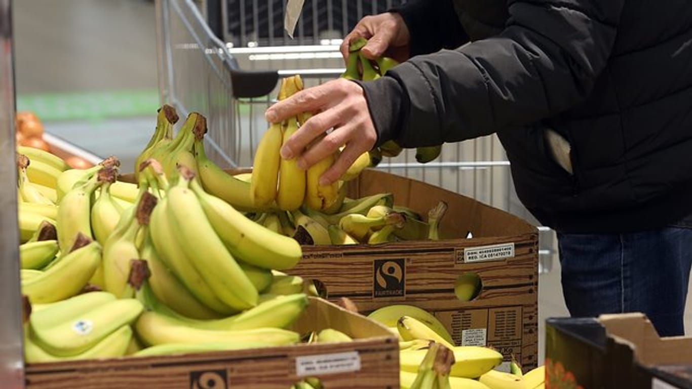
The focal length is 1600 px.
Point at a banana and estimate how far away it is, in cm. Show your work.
Location: (185, 334)
Opposite edges: (135, 328), (298, 339)
Apparent size = sqrt((298 - 135)^2 + (339 - 328)^2) = 163 px
True size: about 17.7 cm
Depth = focal length * true size / apparent size = 1600 * 17.7 / 163 = 173.7 cm
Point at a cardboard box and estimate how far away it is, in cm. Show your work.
Location: (247, 364)
Opposite edges: (28, 381), (396, 347)
Apparent size = sqrt((396 - 28)^2 + (381 - 347)^2) = 370 px
True size: about 38.1 cm
Depth = focal length * true size / apparent size = 1600 * 38.1 / 370 = 164.8 cm
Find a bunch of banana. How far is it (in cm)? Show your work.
Location: (79, 327)
Opposite edges: (24, 337), (138, 316)
Apparent size = sqrt((138 - 24)^2 + (337 - 316)^2) = 116 px
True size: about 12.1 cm
Depth = focal length * true size / apparent size = 1600 * 12.1 / 116 = 166.9 cm
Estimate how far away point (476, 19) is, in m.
2.411
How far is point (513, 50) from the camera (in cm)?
211.7
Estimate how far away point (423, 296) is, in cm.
223.0
